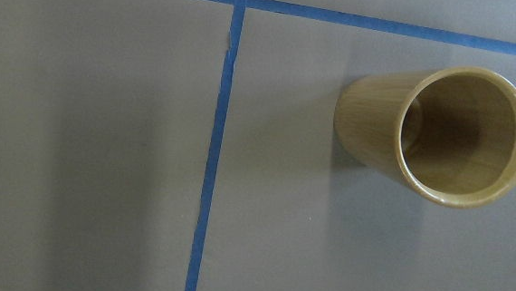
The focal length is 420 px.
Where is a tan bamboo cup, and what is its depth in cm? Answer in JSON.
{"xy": [444, 136], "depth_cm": 33.1}
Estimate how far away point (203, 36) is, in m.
0.37
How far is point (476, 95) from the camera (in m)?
0.28
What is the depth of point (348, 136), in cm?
33.8
